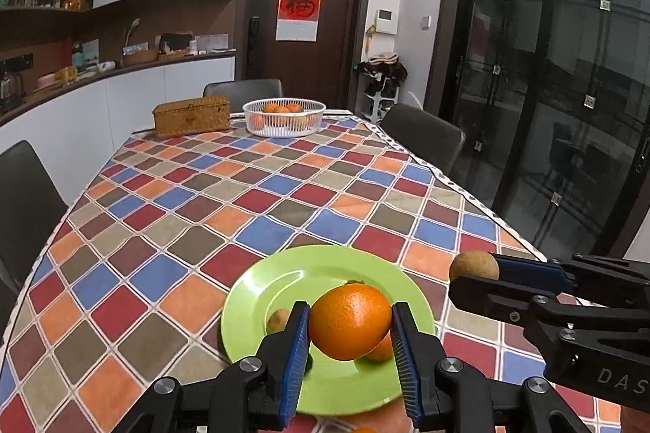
Input: To bring the big orange at [349, 319] to the wicker box at [206, 114], is the motion to the right or to the left in the image?
Output: left
Input: width of the big orange at [349, 319] more than 7 cm? Answer yes or no.
Output: no
Input: Compared to the green plate at [299, 274], is the checkered cloth at [124, 295] more to the left or to the right in this photo?
Output: left
Input: Would a robot that picked up the wicker box at [206, 114] and carried it to the checkered cloth at [124, 295] need to move it farther from the camera or closer to the camera?
Output: closer
Input: Answer farther or closer: relative to the camera, which way must the big orange at [349, 319] move to reach the checkered cloth at [124, 295]?
Output: farther
Input: For the green plate at [299, 274] to reach the wicker box at [206, 114], which depth direction relative to the camera is needed: farther or closer?
Output: farther
